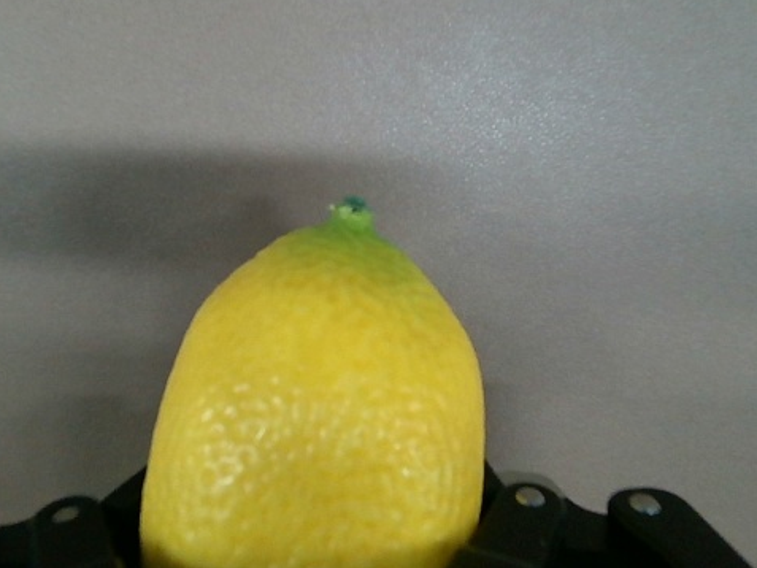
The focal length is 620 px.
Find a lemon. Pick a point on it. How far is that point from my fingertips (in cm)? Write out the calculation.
Where the fingertips would meet: pixel (326, 432), depth ≈ 16.4 cm
Lemon: pixel (316, 459), depth ≈ 8.8 cm
Forward = object depth − fingertip depth = 8.8 − 16.4 = -7.6 cm
Right of the fingertips ≈ 0.4 cm
Down from the fingertips ≈ -2.4 cm
Distance = √(forward² + right² + down²) = √((-7.6)² + 0.4² + (-2.4)²) = 8.0 cm
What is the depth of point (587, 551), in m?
0.10
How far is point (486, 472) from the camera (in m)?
0.12
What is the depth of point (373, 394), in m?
0.09
